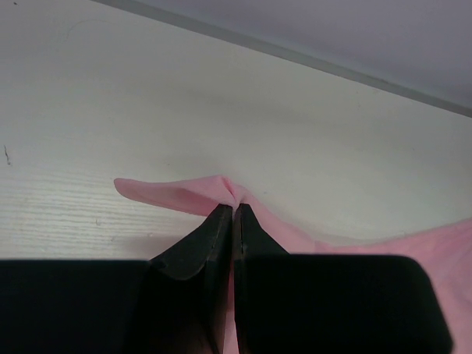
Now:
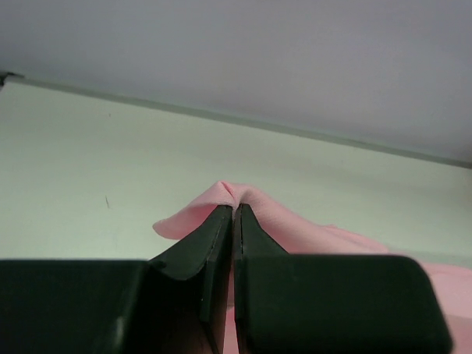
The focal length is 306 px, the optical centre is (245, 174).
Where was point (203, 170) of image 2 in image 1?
[167, 109]
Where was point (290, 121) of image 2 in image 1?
[298, 42]
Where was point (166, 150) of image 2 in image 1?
[111, 73]
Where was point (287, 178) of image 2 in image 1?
[287, 128]
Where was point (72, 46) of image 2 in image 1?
out of view
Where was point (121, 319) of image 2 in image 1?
on the gripper
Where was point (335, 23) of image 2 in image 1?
out of view
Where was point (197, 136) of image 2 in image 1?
[162, 53]
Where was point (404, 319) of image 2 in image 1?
on the gripper
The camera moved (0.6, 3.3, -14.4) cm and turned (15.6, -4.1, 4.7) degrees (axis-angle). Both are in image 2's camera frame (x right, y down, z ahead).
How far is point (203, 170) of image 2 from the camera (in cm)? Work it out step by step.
Match in image 1: (167, 109)
Lens distortion: small
With the camera's turn undone = (167, 109) rotated by (-15.6, 4.1, -4.7) degrees = (190, 199)
Disparity in y = 199 - 170 = 29 px
Pixels from centre = 199 - 174 = 25 px
Depth = (focal length · move down - pixels from centre · move ahead) / disparity = (306 · 3.3 - 25 · (-14.4)) / 29 = (1009.8 - (-360)) / 29 = 1369.8 / 29 = 47.2 cm
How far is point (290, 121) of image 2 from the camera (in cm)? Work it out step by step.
Match in image 1: (298, 42)
Lens distortion: small
With the camera's turn undone = (298, 42) rotated by (-15.6, 4.1, -4.7) degrees = (309, 127)
Disparity in x = 309 - 290 = 19 px
Pixels from centre = 309 - 245 = 64 px
Depth = (focal length · move right - pixels from centre · move ahead) / disparity = (306 · 0.6 - 64 · (-14.4)) / 19 = (183.6 - (-921.6)) / 19 = 1105.2 / 19 = 58.2 cm
